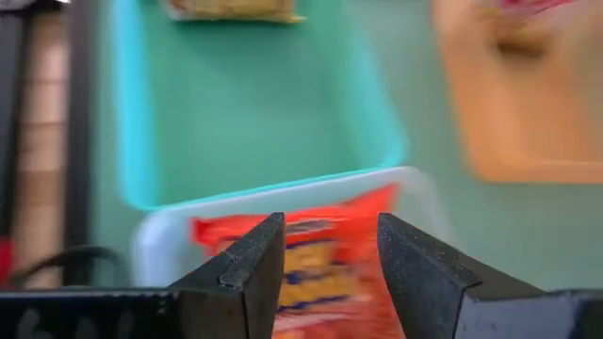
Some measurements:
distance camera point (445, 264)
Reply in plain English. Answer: Along the camera's viewing axis, point (445, 264) is 6.8 cm out.
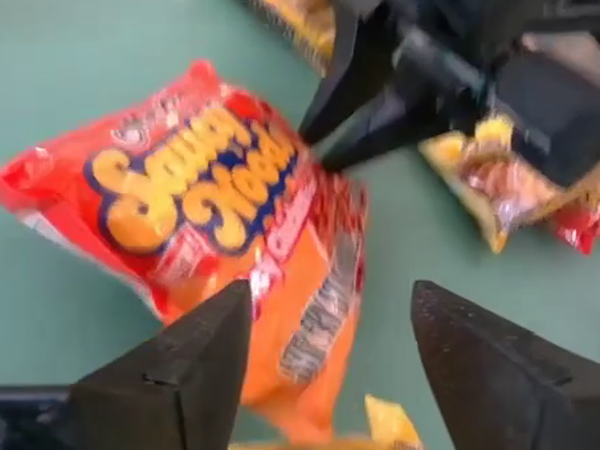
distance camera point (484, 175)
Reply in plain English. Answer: Along the camera's viewing axis, point (484, 175) is 26.6 cm out.
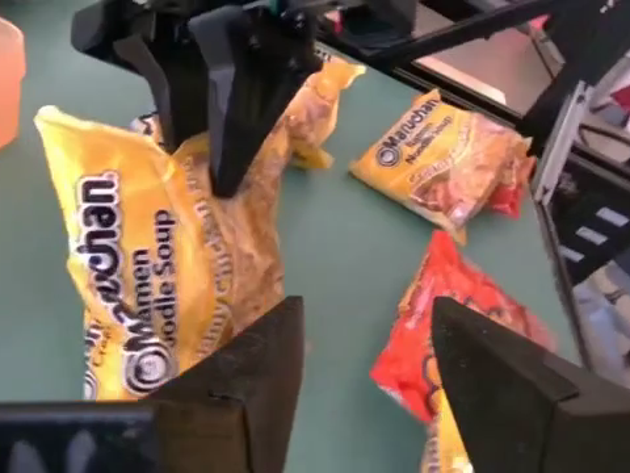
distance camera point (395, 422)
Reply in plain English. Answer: Along the camera's viewing axis, point (395, 422) is 23.5 cm out.
